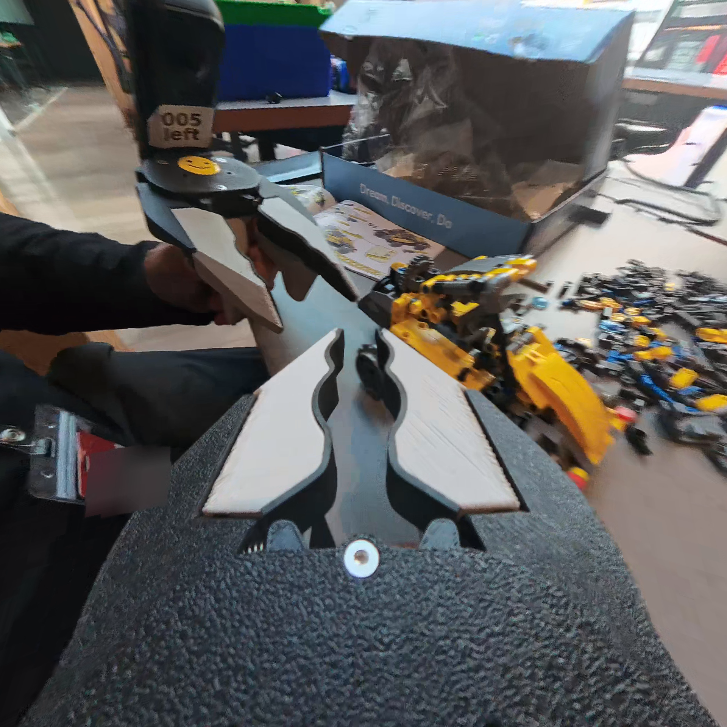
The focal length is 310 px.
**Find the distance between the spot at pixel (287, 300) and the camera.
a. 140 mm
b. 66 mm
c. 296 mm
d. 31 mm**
c.

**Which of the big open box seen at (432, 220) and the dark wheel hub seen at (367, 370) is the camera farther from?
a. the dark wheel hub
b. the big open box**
b.

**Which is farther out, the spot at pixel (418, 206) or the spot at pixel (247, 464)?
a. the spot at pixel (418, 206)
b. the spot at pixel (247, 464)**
a.

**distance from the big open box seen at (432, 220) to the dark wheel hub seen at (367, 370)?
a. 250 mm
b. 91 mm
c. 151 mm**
a.

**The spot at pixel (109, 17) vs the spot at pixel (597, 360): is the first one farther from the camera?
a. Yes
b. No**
a.

